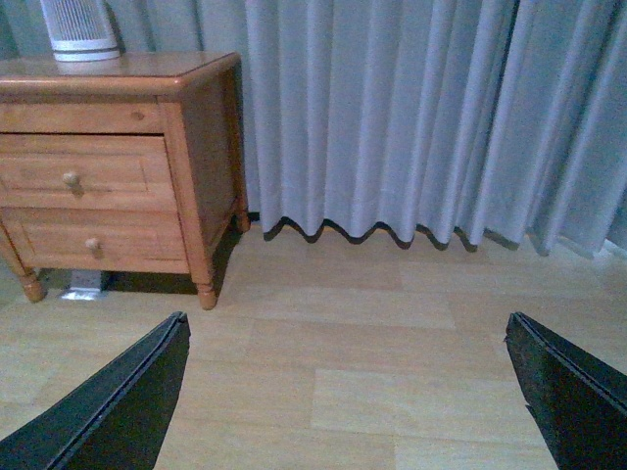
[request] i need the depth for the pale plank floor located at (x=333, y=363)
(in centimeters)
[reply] approx. 78 cm
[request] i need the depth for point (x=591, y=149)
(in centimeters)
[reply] approx. 87 cm
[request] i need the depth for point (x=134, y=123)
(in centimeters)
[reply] approx. 66 cm
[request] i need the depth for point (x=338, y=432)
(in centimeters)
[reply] approx. 64 cm
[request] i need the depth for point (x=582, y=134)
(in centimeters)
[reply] approx. 84 cm
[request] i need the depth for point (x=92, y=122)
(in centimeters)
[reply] approx. 66 cm
